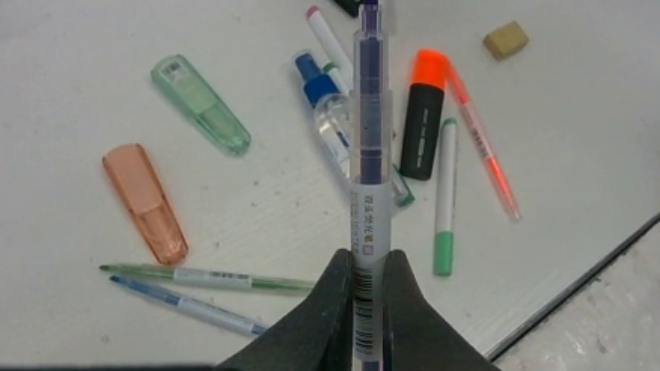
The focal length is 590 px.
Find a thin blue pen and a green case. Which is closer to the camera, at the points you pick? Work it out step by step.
Thin blue pen: at (369, 113), depth ≈ 13.4 cm
Green case: at (202, 103), depth ≈ 40.4 cm
Compare the depths: 13.4 < 40.4
Closer to the camera: thin blue pen
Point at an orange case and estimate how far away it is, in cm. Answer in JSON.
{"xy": [146, 201], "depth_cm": 37.2}
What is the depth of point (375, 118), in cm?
13.5
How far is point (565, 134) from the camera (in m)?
0.49
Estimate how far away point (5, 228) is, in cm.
35.6
